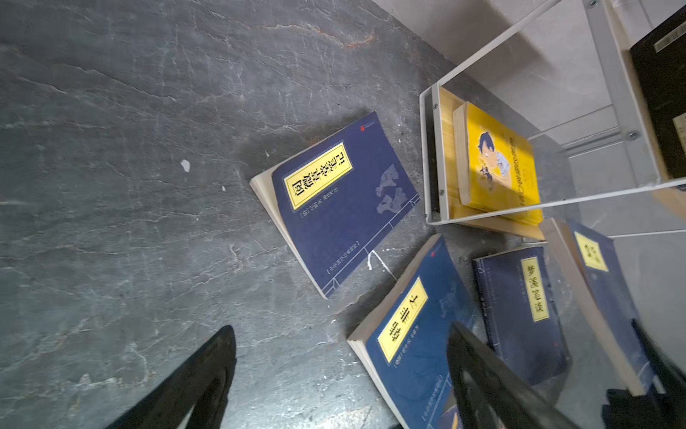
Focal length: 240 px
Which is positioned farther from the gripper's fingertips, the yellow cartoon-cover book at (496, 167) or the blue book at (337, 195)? yellow cartoon-cover book
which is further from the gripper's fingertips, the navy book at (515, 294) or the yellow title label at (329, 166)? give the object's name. navy book
